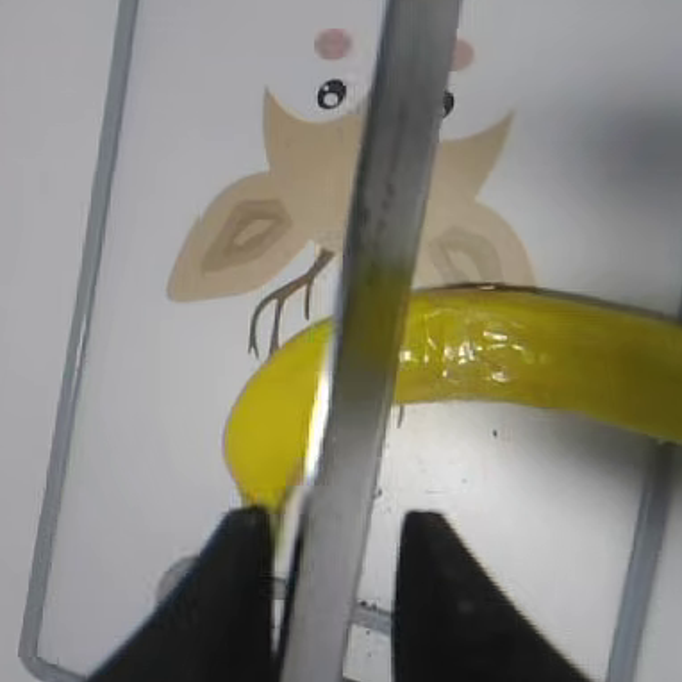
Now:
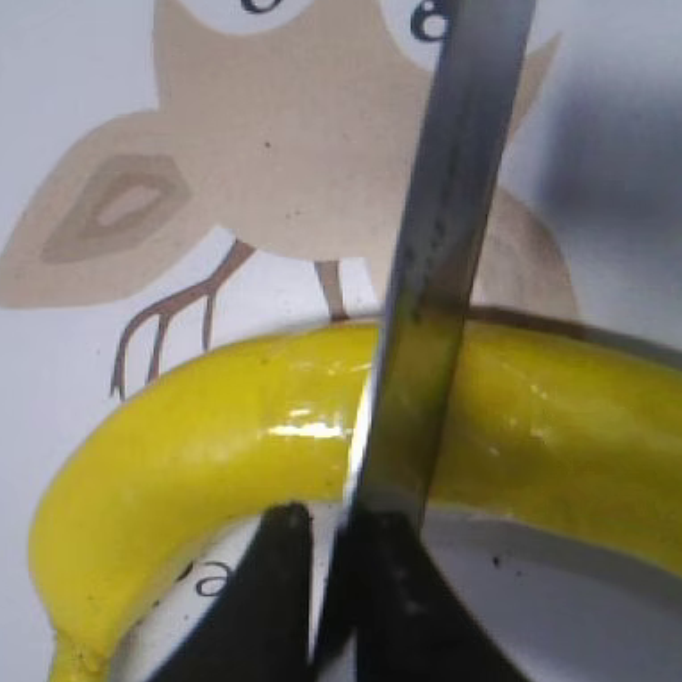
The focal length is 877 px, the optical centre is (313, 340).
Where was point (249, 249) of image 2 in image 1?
[331, 253]
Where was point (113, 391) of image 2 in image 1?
[250, 350]
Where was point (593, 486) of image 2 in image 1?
[534, 371]
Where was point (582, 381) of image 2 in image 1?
[526, 313]
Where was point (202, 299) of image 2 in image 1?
[303, 287]
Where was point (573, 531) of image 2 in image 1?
[527, 399]
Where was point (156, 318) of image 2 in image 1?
[274, 302]
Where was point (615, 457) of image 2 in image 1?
[545, 353]
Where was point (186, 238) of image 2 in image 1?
[290, 249]
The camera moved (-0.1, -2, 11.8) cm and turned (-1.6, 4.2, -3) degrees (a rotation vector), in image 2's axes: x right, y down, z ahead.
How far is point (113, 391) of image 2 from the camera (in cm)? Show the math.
Same point in image 1: (250, 350)
Lens distortion: small
With the camera's turn undone = (250, 350) rotated by (1.6, -4.2, 3) degrees = (185, 320)
Shift in x = 185 - 113 = 72 px
Pixels from centre = 185 - 313 = -128 px
Depth = (focal length * move right - pixels from centre * move ahead) / shift = (877 * (-0.1) - (-128) * 11.8) / 72 = (-87.7 - (-1510.4)) / 72 = 1422.7 / 72 = 19.8 cm
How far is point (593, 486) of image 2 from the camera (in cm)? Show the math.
Same point in image 1: (534, 371)
Lens distortion: small
With the camera's turn undone = (534, 371) rotated by (1.6, -4.2, 3) degrees = (465, 356)
Shift in y = 356 - 486 = -130 px
Pixels from centre = 356 - 340 = 16 px
Depth = (focal length * move down - pixels from centre * move ahead) / shift = (877 * (-2) - 16 * 11.8) / (-130) = (-1754 - 188.8) / (-130) = -1942.8 / (-130) = 14.9 cm
